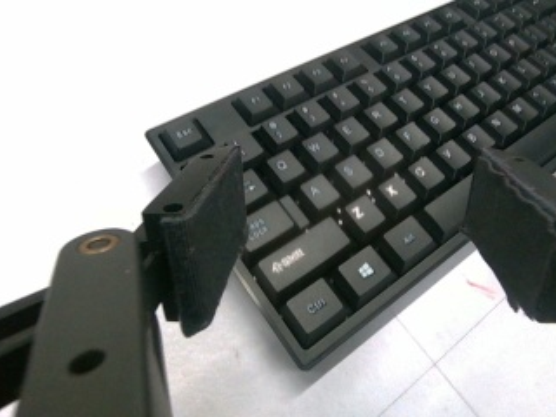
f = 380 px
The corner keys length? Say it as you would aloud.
four centimetres

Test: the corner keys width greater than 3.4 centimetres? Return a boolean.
false

